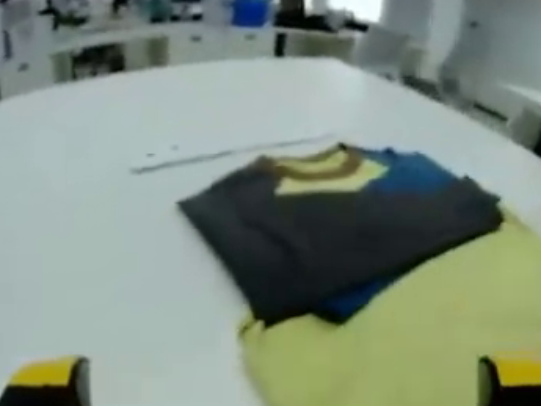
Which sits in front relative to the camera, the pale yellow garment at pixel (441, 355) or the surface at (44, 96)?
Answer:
The pale yellow garment at pixel (441, 355).
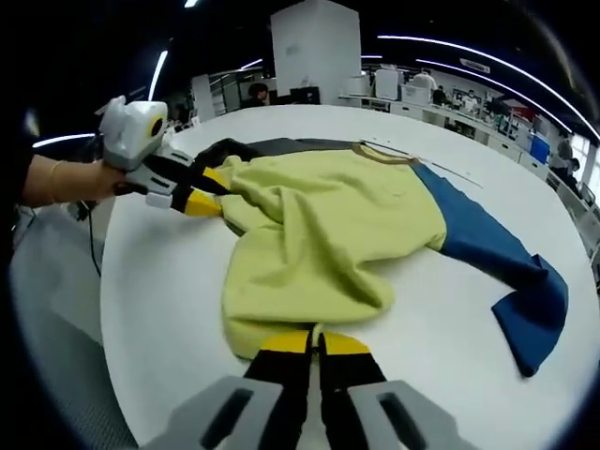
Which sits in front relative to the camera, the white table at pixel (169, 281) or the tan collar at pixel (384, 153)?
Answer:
The white table.
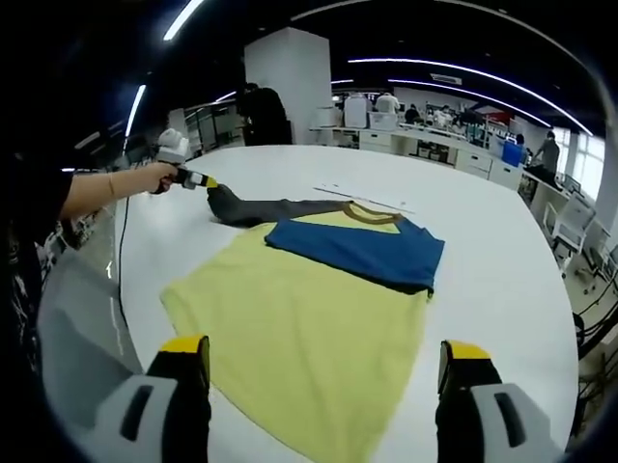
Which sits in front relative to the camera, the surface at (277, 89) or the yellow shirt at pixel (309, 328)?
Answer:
The yellow shirt at pixel (309, 328).
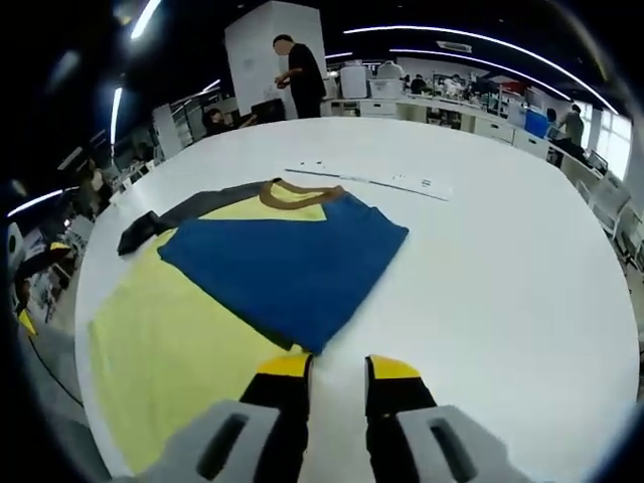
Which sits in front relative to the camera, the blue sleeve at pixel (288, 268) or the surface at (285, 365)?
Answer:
The surface at (285, 365).
